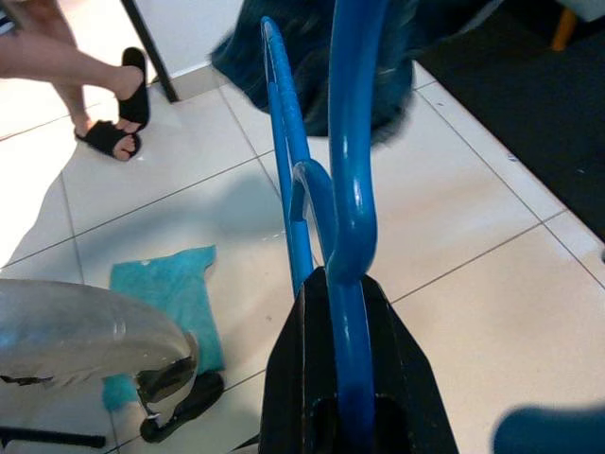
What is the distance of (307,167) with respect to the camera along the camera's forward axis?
3.99 inches

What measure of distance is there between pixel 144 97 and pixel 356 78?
127.6 centimetres

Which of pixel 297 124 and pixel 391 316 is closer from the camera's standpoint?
pixel 391 316

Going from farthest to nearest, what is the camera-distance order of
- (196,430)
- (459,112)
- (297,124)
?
(459,112) > (196,430) > (297,124)

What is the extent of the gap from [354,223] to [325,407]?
3.1 cm

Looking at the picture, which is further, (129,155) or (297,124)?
(129,155)

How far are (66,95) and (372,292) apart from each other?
1.239 metres

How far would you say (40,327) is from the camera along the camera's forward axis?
0.343 m

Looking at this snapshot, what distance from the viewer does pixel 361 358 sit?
6.5 centimetres

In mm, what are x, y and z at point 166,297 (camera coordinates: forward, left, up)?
(939, 333, -186)

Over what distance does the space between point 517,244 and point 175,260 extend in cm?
86.5

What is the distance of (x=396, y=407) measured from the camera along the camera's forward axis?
0.063m

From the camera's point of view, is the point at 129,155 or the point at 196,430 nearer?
the point at 196,430

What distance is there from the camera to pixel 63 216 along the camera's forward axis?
1.082m

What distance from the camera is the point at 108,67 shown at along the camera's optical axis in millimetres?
1029

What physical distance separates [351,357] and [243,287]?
0.921 m

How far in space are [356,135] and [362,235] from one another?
0.64 inches

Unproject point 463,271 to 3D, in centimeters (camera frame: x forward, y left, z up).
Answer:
(93.7, -39.4, -12.3)

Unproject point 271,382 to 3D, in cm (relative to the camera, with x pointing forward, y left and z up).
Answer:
(7.0, 0.6, -3.0)

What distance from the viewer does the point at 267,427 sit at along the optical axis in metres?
0.064

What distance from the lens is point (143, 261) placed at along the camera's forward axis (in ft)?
3.263

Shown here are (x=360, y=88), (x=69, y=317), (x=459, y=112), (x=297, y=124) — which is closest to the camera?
(x=360, y=88)

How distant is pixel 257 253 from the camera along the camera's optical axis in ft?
3.298
